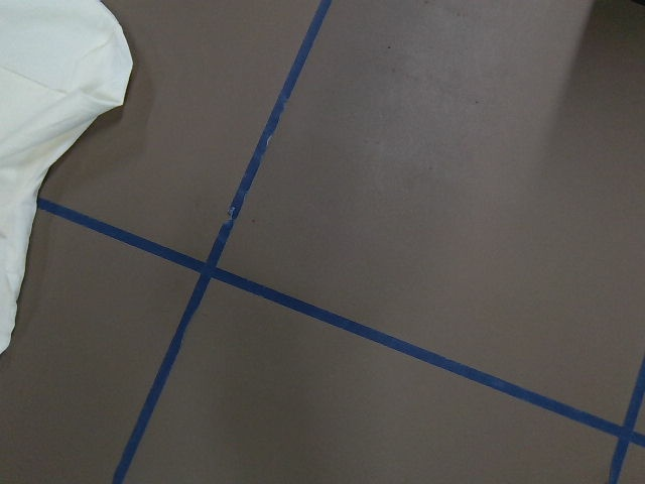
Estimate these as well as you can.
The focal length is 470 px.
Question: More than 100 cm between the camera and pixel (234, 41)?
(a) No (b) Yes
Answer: a

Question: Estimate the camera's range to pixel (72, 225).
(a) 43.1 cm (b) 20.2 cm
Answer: a

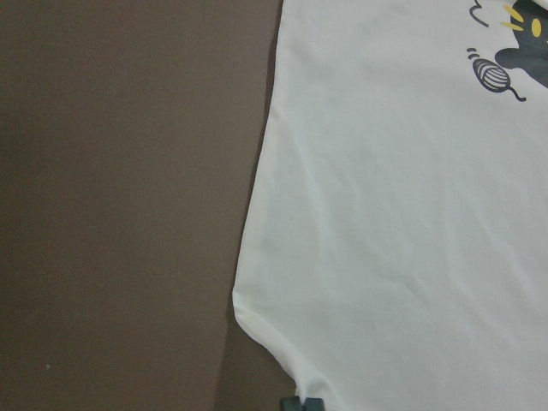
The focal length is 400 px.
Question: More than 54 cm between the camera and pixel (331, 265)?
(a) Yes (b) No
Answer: b

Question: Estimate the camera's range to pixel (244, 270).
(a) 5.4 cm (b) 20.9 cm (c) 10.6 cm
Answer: b

